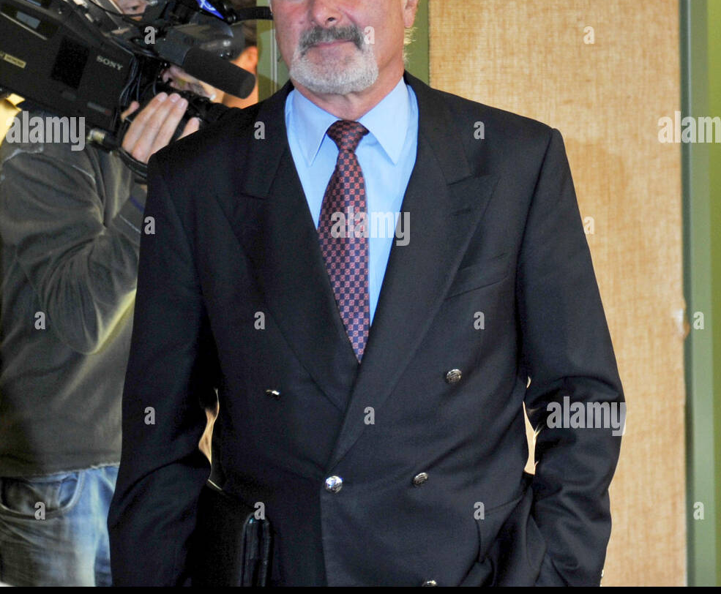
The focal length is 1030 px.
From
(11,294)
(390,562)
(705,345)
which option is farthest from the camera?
(705,345)

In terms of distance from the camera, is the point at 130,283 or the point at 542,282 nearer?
the point at 542,282

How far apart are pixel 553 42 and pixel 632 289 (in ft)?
2.10

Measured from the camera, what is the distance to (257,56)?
7.03ft

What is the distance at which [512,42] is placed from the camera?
2.42 metres

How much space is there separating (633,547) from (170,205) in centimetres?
158

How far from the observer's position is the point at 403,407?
60.7 inches

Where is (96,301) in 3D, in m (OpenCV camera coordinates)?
(-0.52, 0.01, 2.03)

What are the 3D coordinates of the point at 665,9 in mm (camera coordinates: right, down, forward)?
(773, -728, 2582)

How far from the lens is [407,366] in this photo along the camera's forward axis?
1.54 metres

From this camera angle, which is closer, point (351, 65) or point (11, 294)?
point (351, 65)

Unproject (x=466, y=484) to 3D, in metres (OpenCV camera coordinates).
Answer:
(0.16, 0.28, 1.56)

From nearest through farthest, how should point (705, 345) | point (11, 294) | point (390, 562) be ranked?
point (390, 562)
point (11, 294)
point (705, 345)

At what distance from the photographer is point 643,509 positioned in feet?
8.54

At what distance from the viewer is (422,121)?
1.66 m

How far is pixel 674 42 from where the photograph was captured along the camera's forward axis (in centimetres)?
259

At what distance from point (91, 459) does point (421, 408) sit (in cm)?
80

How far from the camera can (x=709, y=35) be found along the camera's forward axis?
8.64 feet

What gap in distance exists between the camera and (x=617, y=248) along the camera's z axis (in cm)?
255

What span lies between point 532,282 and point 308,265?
34cm

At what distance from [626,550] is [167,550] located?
4.62 ft

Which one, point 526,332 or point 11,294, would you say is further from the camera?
point 11,294
